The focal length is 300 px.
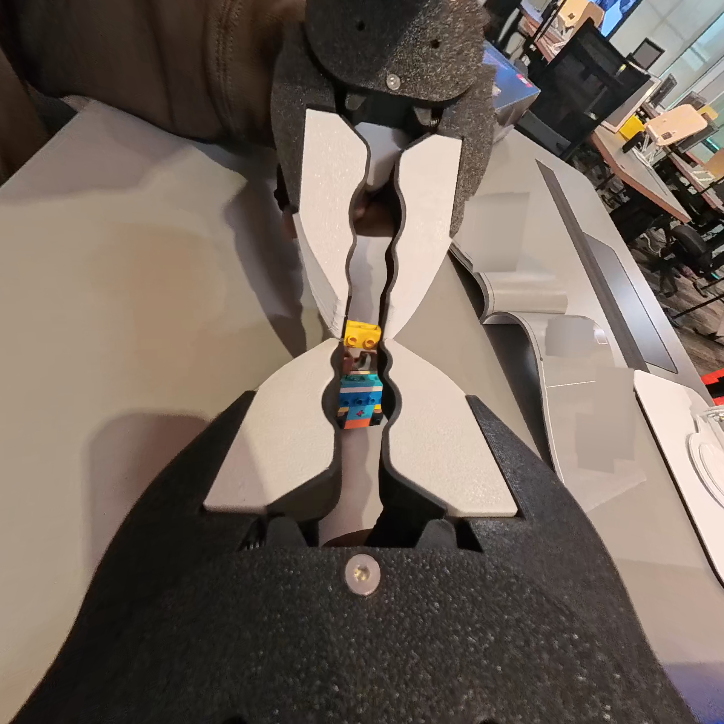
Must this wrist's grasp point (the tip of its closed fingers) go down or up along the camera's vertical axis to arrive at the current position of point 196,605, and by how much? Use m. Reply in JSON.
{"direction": "down", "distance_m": 0.045}

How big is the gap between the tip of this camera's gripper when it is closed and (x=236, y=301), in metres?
0.097

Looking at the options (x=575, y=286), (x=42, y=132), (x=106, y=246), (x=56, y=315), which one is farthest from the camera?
(x=575, y=286)

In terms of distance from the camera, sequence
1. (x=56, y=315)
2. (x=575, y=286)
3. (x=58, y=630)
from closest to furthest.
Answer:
(x=58, y=630), (x=56, y=315), (x=575, y=286)

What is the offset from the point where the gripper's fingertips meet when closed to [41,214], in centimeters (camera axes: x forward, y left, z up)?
(2.1, 17.4, 7.2)

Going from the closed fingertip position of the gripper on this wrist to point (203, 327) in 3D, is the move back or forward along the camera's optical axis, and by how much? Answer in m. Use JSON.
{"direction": "forward", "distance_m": 0.031}

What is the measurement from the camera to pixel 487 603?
0.047 metres

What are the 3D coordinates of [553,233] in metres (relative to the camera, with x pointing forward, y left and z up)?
(0.462, -0.292, 0.195)

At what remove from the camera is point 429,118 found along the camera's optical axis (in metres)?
0.129

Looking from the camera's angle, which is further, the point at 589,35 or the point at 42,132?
the point at 589,35

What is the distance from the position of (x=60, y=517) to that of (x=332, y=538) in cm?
11.2

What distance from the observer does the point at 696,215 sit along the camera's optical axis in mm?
3645

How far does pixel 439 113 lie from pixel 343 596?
17.2 cm

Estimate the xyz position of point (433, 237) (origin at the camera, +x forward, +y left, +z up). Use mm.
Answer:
(134, -31, 55)

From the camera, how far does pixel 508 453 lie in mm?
77

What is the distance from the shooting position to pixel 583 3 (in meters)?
2.984

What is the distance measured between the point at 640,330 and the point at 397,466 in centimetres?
53.7

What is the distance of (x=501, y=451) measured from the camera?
7.7cm

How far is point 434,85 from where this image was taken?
123 millimetres

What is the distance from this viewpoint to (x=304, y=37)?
12.0cm

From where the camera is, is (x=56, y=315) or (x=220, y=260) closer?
(x=56, y=315)

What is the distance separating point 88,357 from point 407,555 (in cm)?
17.1

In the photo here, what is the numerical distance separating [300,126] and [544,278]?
0.308 m

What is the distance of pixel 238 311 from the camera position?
18.9cm

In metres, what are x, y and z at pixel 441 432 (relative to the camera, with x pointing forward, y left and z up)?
(0.082, -0.021, -0.019)

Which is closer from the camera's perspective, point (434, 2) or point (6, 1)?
point (434, 2)

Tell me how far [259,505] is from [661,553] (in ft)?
1.139
